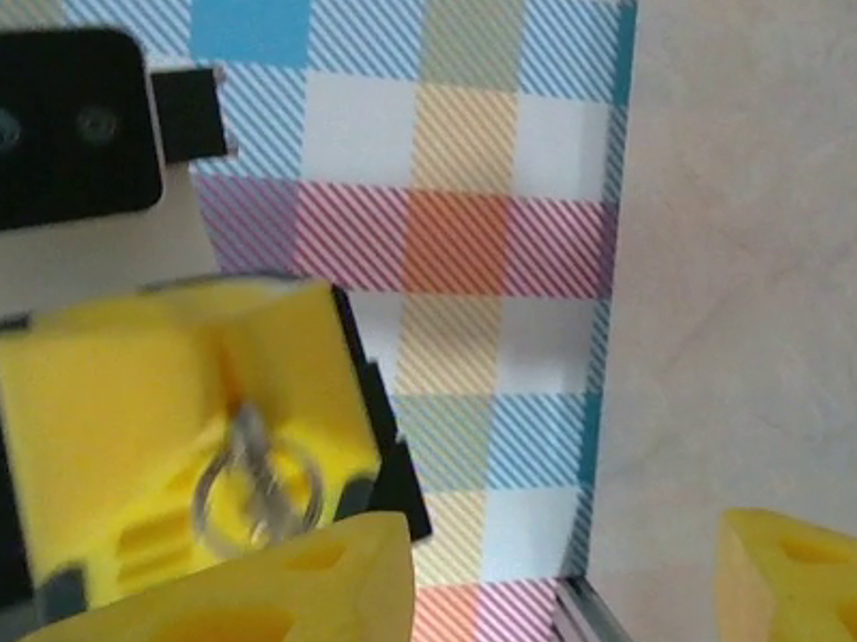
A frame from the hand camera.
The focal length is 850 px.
**What direction, left or right, puts the gripper in line with the key at <250, 443>? Reply in plain English.**
Left for the key at <250, 443>.

**How far is the key at <250, 443> beyond where the jaws currently end, along the gripper axis? Reply in plain English.**
Approximately 17 millimetres.

